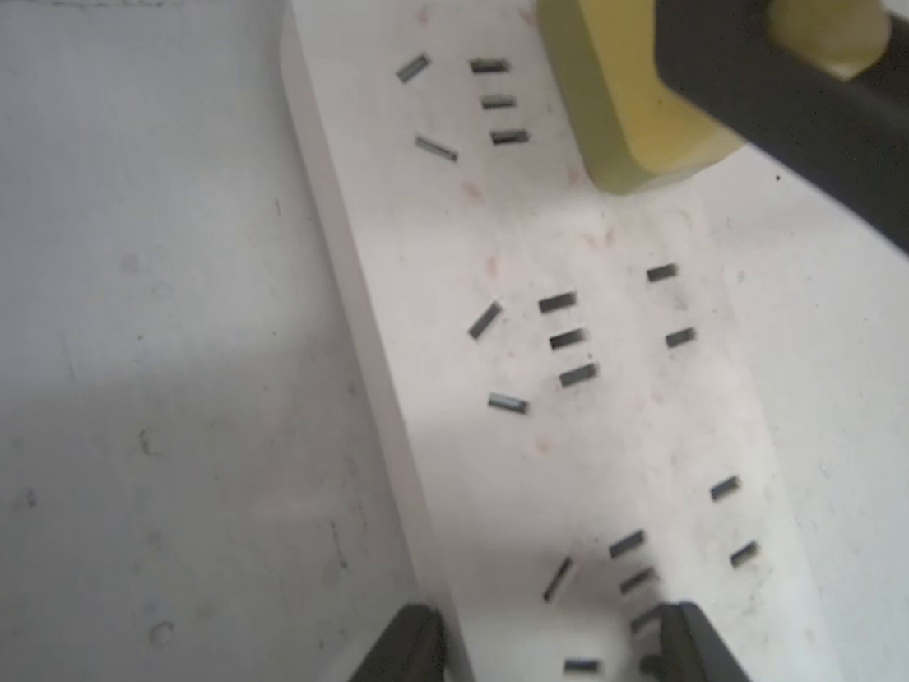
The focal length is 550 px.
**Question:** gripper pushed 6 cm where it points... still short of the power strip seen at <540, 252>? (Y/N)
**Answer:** N

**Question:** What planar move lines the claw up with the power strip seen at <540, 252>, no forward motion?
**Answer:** right 0.8 cm and up 4.7 cm

